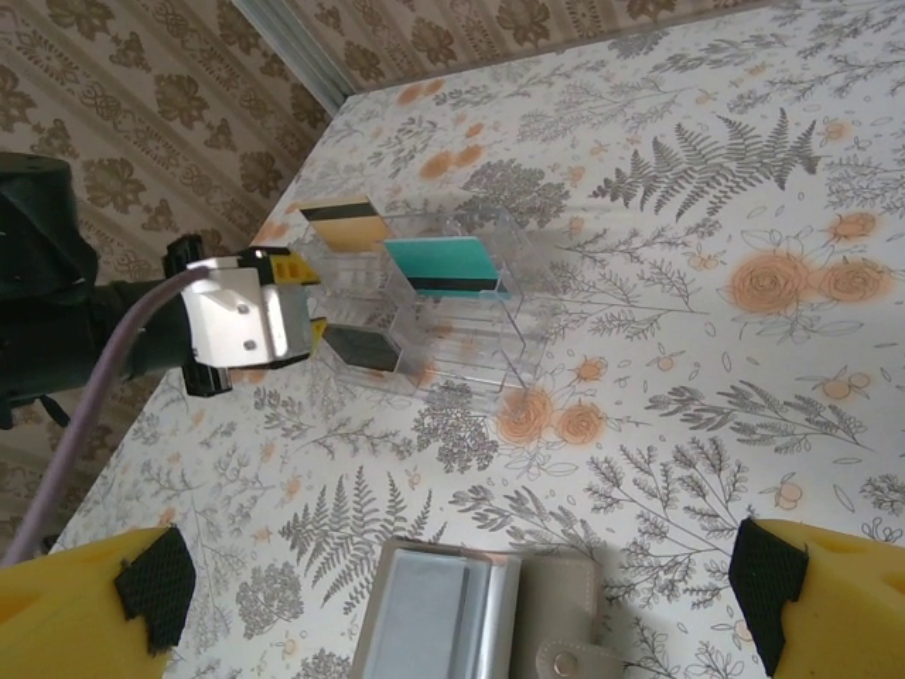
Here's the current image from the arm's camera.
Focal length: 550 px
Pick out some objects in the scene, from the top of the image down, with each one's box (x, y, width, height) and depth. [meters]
1. clear acrylic card holder: [301, 208, 258, 204]; 0.425 m
2. teal plastic card: [383, 236, 116, 61]; 0.368 m
3. beige leather wallet: [351, 539, 273, 140]; 0.284 m

